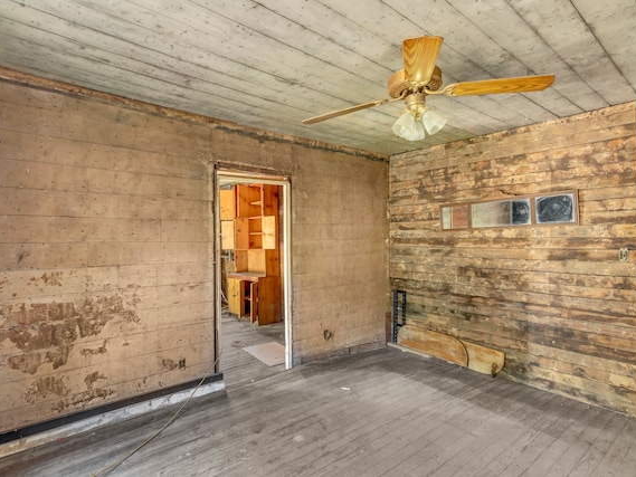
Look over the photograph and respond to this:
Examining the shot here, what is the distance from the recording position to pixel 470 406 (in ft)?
10.2

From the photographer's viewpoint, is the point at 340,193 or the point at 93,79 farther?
the point at 340,193

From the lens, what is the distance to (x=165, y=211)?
116 inches

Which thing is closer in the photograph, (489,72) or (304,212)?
(489,72)

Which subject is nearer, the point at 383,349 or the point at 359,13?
the point at 359,13

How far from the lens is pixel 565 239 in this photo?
3.33m

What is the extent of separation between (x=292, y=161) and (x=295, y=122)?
1.96 ft

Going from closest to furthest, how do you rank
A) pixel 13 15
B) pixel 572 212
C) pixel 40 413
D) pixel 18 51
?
pixel 13 15 < pixel 18 51 < pixel 40 413 < pixel 572 212

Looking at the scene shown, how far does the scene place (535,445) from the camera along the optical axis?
254cm

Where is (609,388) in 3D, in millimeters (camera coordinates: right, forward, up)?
(2620, 3096, -1350)

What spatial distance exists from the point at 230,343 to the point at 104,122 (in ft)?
11.2

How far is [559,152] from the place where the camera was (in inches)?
132

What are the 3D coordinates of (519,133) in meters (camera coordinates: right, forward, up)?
(2.14, 3.63, 1.13)

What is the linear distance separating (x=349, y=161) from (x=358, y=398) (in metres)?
2.89

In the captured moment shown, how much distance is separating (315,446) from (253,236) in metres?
4.81

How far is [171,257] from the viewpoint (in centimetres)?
299

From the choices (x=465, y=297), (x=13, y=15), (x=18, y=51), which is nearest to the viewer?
(x=13, y=15)

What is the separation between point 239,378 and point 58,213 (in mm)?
2393

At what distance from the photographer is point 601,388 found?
3138 mm

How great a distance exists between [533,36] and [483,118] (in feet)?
4.74

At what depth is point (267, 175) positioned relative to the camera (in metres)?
3.71

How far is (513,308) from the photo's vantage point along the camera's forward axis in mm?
3680

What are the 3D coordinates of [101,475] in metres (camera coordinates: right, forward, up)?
(-1.42, 2.06, -1.54)
